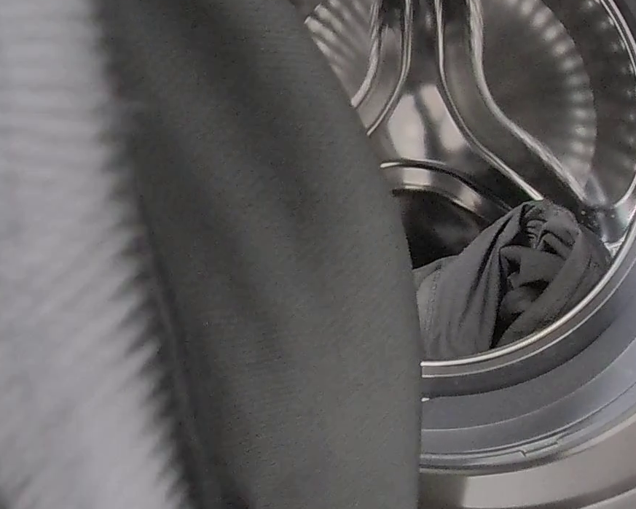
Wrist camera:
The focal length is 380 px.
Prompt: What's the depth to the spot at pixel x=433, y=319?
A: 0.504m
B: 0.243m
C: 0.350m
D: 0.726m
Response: C: 0.350m

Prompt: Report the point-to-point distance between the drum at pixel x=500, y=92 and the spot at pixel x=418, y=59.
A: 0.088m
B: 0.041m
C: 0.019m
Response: A: 0.088m

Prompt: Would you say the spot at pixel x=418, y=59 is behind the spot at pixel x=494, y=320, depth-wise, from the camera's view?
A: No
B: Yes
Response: B: Yes

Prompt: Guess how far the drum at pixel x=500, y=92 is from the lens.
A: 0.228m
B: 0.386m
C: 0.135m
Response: B: 0.386m

